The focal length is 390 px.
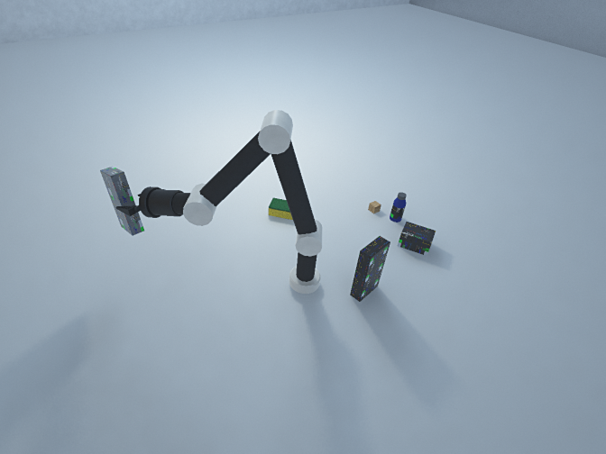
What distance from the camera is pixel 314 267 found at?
1154 mm

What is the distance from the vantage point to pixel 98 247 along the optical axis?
4.157ft

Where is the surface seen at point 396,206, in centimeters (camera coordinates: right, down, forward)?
(33.7, -7.3, 144.4)

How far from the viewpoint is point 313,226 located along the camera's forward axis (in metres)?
1.052

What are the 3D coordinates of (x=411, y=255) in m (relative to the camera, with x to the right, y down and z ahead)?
(0.366, 0.096, 1.351)

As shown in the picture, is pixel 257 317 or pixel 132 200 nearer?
pixel 132 200

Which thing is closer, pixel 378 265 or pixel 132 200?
pixel 132 200

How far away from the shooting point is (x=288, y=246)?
4.395 feet

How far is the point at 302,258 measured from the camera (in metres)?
1.119

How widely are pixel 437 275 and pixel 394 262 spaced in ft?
0.454

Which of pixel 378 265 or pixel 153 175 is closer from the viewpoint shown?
pixel 378 265

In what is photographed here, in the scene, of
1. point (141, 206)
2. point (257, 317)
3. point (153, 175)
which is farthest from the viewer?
point (153, 175)

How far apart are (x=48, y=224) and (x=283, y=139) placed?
0.996 m

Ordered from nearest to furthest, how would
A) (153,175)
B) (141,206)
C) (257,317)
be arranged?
(141,206) < (257,317) < (153,175)

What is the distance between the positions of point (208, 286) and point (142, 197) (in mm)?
348

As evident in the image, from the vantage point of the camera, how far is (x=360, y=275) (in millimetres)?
1120

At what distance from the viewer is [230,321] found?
3.563 ft

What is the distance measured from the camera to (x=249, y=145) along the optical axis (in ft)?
2.914

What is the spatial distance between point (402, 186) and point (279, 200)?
55.0 cm

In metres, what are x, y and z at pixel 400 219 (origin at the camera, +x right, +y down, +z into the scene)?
(0.362, -0.028, 1.482)

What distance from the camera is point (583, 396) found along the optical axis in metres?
1.004

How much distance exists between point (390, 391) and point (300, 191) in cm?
53.6

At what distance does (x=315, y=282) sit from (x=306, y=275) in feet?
0.134
